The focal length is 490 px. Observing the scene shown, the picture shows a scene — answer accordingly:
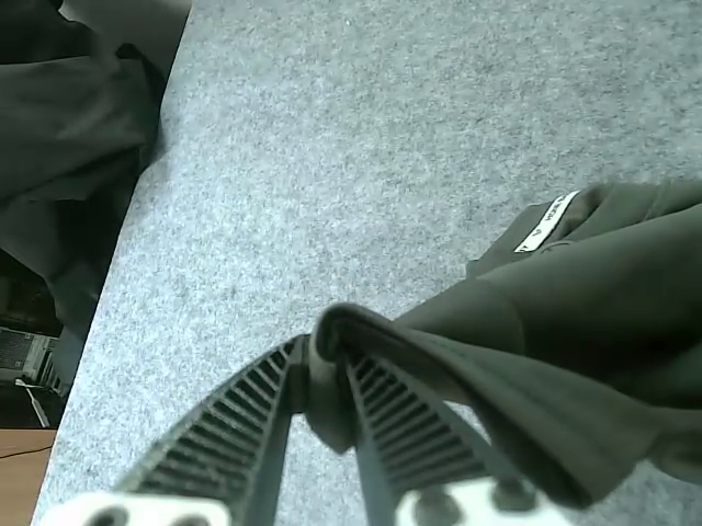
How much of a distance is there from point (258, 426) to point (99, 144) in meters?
0.406

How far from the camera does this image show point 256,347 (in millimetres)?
345

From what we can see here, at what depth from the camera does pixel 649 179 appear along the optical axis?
25.4 cm

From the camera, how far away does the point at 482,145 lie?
0.306 metres

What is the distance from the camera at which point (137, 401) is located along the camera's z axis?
1.262 feet

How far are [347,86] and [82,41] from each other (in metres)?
0.266

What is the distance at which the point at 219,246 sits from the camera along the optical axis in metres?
0.390

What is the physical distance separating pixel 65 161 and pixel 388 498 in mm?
440

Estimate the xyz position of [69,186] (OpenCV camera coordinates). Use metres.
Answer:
(-0.246, -0.068, 0.439)

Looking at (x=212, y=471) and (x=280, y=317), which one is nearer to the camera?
(x=212, y=471)

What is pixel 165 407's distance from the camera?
1.212 feet

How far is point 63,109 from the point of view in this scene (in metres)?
0.412

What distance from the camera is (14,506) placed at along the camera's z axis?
4.293 feet

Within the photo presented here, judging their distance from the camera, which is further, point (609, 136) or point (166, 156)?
point (166, 156)

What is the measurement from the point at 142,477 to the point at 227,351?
0.282m

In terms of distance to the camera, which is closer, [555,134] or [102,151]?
[555,134]

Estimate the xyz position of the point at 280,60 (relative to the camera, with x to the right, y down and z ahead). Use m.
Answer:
(-0.057, -0.171, 0.418)
